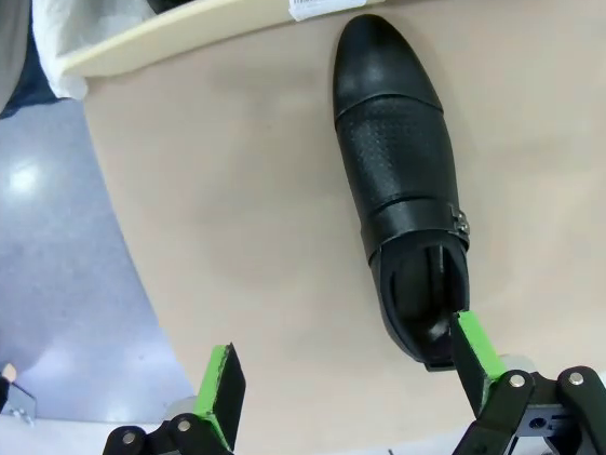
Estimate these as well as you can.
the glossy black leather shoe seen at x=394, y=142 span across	8 cm
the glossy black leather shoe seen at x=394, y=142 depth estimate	27 cm
